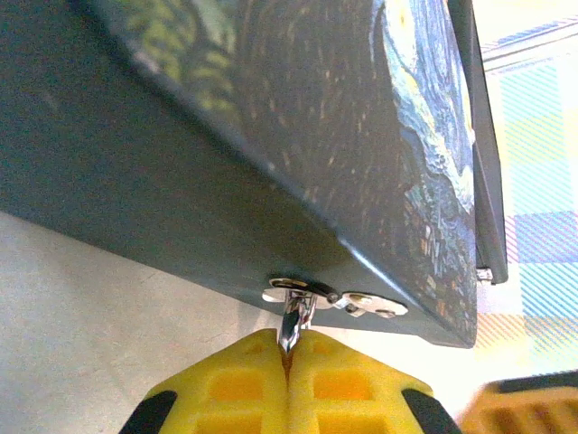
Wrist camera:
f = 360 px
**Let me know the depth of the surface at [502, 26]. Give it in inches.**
The camera is 23.7 inches from the surface at [502, 26].

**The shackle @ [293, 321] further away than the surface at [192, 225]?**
yes

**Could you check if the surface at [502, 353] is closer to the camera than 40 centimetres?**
no

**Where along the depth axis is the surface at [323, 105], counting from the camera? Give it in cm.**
Looks like 5.4 centimetres.

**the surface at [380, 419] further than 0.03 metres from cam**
yes

